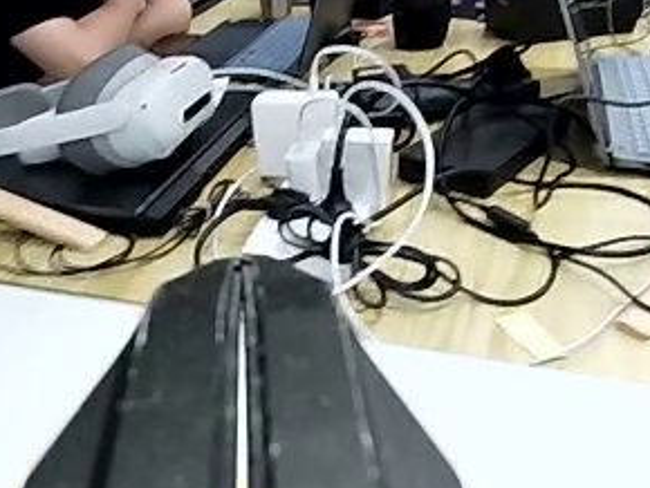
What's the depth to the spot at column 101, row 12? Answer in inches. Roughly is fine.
40 in from the camera.
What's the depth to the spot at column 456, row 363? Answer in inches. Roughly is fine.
18 in from the camera.
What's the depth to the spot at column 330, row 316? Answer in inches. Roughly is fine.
3 in from the camera.
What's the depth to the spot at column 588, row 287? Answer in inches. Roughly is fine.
21 in from the camera.
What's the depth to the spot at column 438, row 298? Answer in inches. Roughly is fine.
20 in from the camera.
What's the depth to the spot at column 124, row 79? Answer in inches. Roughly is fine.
25 in from the camera.
